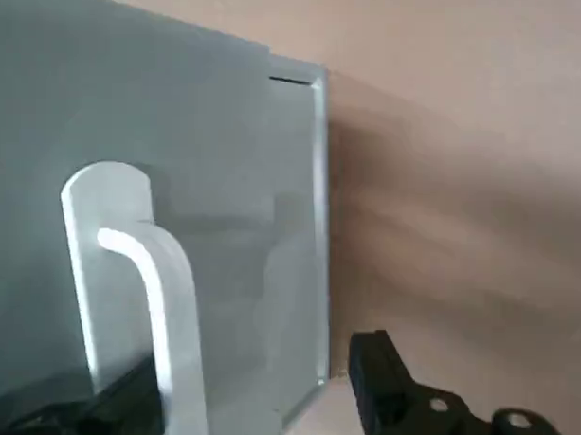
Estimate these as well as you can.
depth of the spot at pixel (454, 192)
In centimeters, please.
29.4 centimeters.
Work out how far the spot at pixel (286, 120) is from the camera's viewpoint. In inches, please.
12.1 inches.
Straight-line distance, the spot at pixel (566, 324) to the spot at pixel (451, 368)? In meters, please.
0.099 meters.
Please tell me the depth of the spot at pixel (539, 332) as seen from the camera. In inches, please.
10.7 inches.
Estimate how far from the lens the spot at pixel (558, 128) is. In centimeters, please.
24.6 centimeters.
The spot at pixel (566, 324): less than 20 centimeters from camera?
No.
